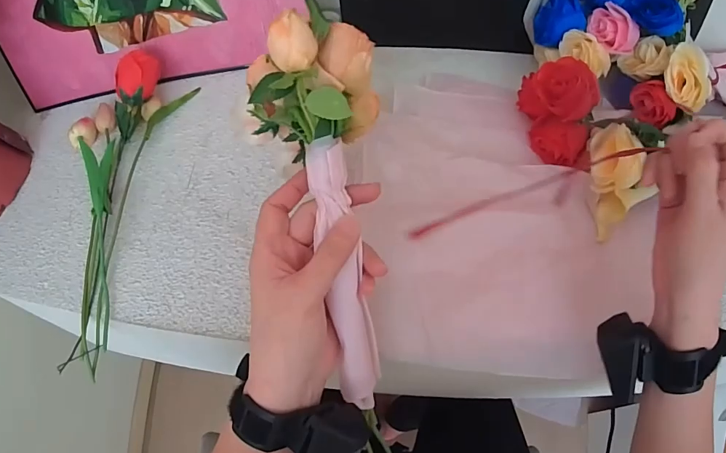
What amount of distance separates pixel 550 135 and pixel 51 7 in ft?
1.924

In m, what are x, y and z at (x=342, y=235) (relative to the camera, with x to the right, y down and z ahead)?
(-0.013, 0.005, 0.282)

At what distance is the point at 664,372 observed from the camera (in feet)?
0.823

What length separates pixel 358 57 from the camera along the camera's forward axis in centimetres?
26.8

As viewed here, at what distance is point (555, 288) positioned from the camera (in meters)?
0.356

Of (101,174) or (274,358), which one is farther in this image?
(101,174)

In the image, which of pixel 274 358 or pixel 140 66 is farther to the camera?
pixel 140 66

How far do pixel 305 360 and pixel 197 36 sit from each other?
15.71 inches

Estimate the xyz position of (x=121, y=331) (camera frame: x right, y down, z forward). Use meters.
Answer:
(-0.468, 0.205, 0.762)

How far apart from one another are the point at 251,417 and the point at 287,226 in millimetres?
131

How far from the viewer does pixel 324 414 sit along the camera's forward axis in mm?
275

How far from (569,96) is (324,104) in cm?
23.5

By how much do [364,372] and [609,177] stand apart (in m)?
0.258

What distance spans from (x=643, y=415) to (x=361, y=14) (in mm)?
480

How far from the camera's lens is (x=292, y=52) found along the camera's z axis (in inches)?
9.43

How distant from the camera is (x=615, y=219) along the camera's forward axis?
360 millimetres

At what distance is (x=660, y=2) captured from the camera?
0.326 metres

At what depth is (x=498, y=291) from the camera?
35.6 centimetres

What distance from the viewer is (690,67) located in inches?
13.58

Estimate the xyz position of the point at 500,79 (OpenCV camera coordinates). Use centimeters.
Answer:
(16.1, -17.2, 48.6)
